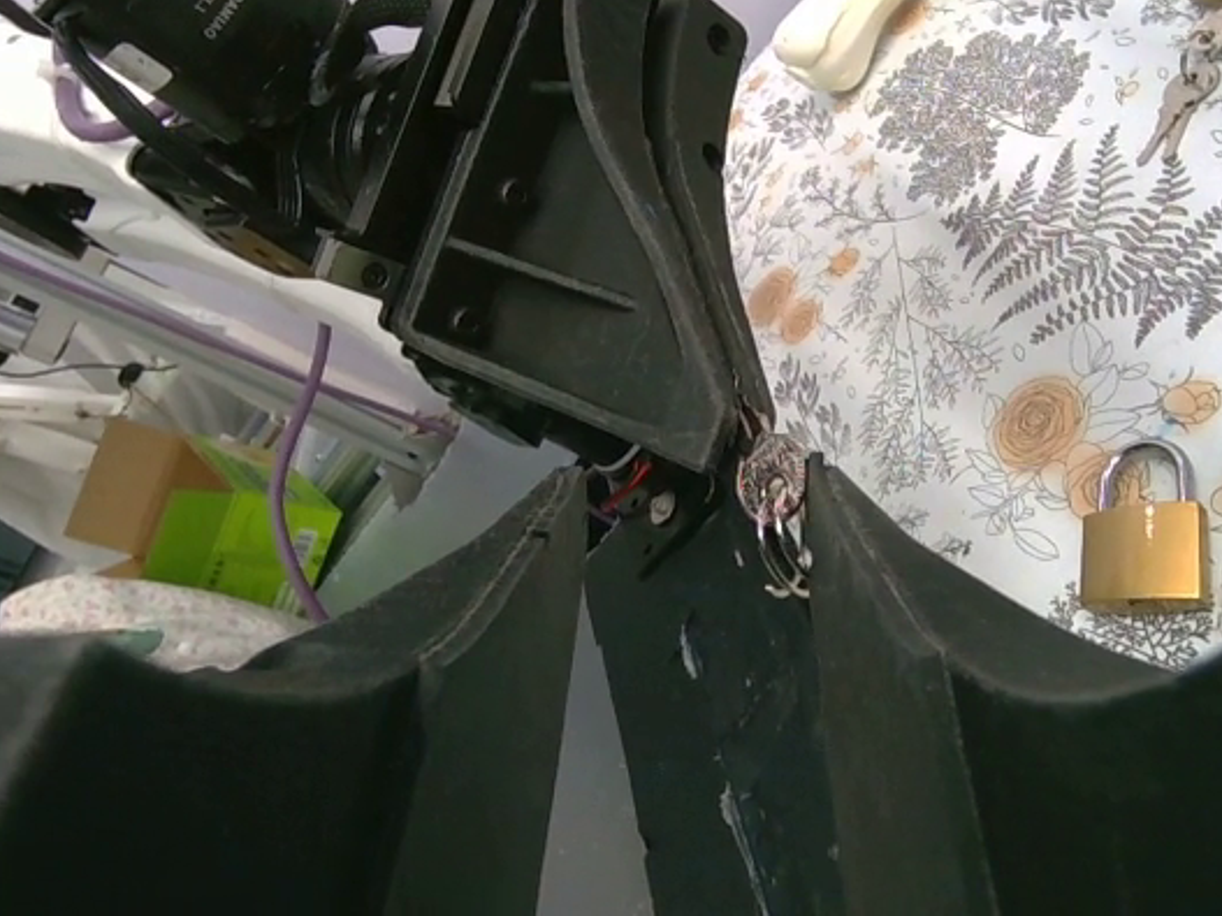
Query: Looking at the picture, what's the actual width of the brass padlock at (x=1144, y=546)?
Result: I'd say 3.7 centimeters.
